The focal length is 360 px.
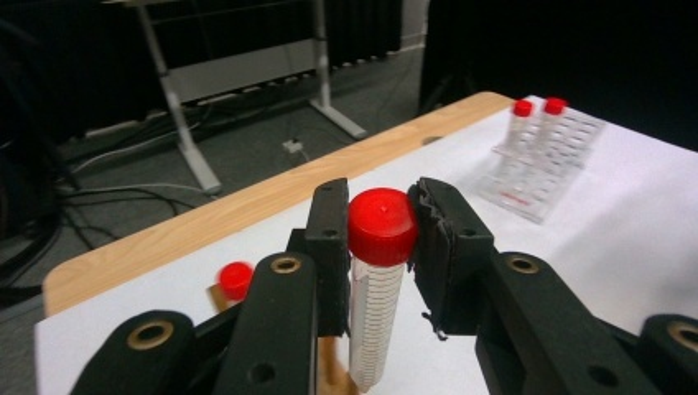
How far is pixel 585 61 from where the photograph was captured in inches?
42.91

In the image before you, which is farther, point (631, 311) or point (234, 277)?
point (631, 311)

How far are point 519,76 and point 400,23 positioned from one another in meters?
1.474

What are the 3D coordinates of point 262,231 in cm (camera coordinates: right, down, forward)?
(-10.1, 3.8, 41.7)

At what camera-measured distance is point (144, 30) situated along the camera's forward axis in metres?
1.335

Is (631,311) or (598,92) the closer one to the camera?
(631,311)

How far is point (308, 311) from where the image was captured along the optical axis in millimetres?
59

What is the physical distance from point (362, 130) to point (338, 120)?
0.555ft

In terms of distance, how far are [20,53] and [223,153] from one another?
0.933m

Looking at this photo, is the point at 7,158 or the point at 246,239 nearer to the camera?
the point at 246,239

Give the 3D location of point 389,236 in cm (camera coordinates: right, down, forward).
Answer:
(0.9, 0.9, 8.4)

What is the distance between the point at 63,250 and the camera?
1245 millimetres

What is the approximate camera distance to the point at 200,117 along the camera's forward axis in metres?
1.930

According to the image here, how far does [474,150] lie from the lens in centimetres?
54.3

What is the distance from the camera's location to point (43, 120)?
5.524 ft

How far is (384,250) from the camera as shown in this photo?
0.087m

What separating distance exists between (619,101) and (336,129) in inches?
46.50

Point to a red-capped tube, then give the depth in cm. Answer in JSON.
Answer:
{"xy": [377, 297], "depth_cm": 10.1}
